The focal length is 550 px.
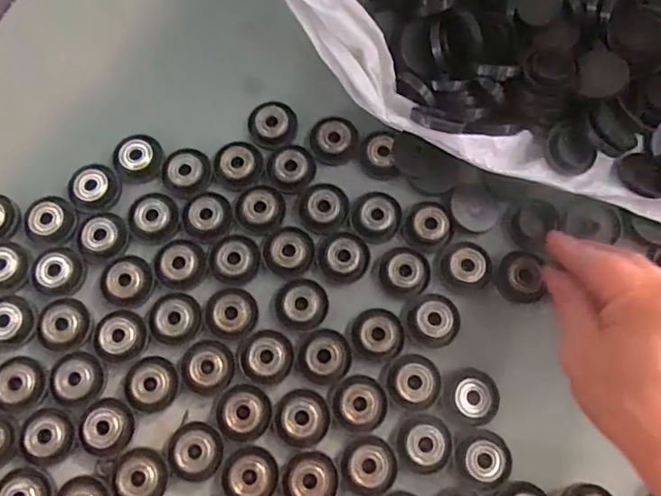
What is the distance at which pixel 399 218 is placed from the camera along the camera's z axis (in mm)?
350

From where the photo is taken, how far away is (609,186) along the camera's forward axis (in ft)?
1.119

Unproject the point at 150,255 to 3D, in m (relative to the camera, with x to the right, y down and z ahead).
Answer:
(-0.113, 0.005, 0.344)

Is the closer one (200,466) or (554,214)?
(200,466)

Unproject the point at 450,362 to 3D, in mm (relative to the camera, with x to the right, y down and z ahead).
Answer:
(72, 68, 328)

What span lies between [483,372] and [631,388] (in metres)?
0.098

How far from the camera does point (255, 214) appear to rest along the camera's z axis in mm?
349

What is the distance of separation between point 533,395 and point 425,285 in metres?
0.090

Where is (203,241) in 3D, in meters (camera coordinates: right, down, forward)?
(-0.080, -0.004, 0.347)

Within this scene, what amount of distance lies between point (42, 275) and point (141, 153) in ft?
0.319

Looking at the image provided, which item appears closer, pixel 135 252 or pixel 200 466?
pixel 200 466

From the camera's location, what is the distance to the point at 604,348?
24.8cm

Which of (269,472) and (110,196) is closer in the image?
(269,472)

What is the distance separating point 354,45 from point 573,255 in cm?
17.6

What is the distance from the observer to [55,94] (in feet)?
1.228

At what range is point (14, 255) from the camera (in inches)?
13.50

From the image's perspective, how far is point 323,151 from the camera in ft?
1.194

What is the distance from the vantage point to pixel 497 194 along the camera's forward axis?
1.168 ft

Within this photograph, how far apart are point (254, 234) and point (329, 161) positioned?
6.9 centimetres

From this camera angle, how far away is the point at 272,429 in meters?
0.320

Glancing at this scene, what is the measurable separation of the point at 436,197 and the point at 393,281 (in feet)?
0.209
